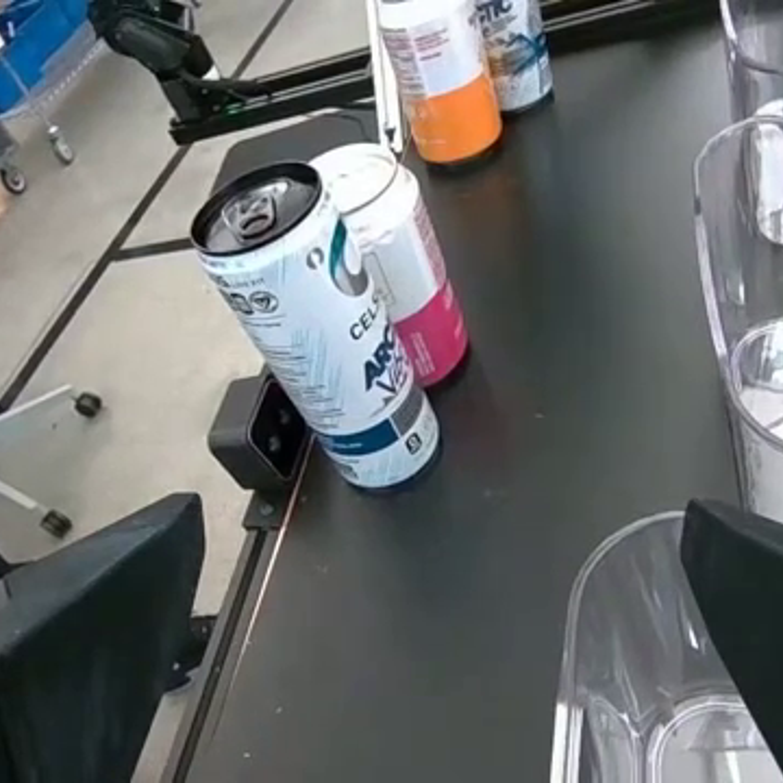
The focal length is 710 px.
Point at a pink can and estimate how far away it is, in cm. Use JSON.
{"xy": [373, 188], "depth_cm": 31.1}
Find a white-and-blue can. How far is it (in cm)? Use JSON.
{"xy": [277, 251], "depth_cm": 25.3}
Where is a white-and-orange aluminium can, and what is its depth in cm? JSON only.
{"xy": [431, 35], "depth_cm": 45.9}
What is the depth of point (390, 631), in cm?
30.5
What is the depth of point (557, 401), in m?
0.354
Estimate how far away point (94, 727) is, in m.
0.076
